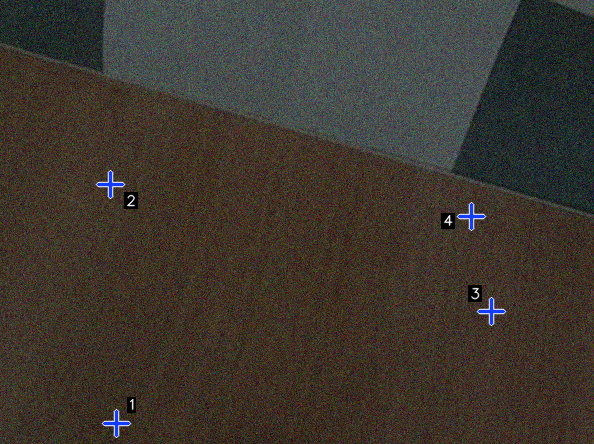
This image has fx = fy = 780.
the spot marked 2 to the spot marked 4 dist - 152 millimetres.
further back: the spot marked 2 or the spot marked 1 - The spot marked 2.
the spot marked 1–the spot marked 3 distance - 154 millimetres.
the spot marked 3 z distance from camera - 313 millimetres.
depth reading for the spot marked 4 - 334 millimetres.
